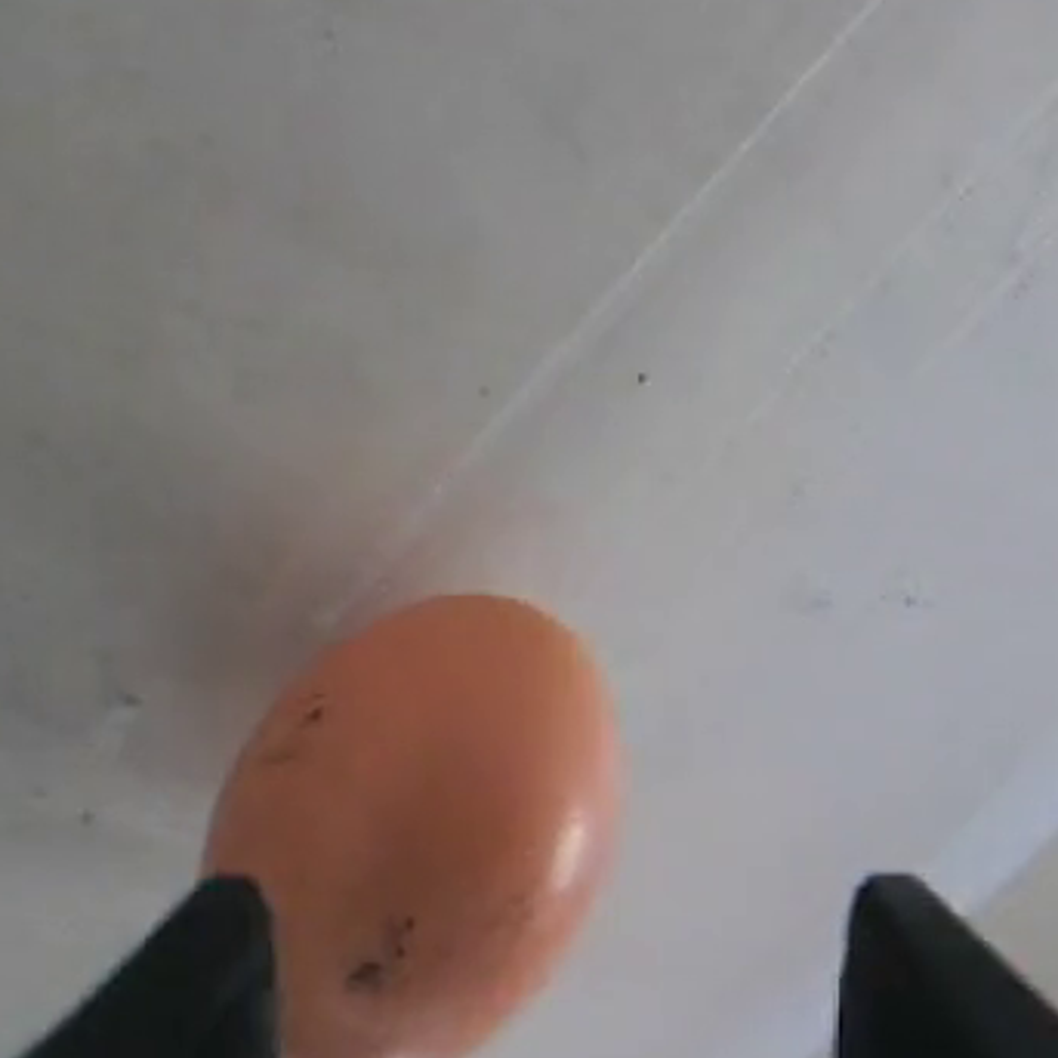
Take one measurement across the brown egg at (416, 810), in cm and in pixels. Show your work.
Real span ≈ 4.4 cm
Edge pixels: (349, 640), (500, 1022)
Span in the image = sqrt((500 - 349)^2 + (1022 - 640)^2) = 411 px
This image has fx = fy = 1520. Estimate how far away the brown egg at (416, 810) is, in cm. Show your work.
Distance = focal length * real span / span in the image = 1520 * 4.4 / 411 = 16.3 cm
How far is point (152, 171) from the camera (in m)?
0.151
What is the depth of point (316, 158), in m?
0.155
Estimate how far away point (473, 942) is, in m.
0.157
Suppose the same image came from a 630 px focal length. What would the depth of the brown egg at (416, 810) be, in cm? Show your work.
Distance = focal length * real span / span in the image = 630 * 4.4 / 411 = 6.7 cm
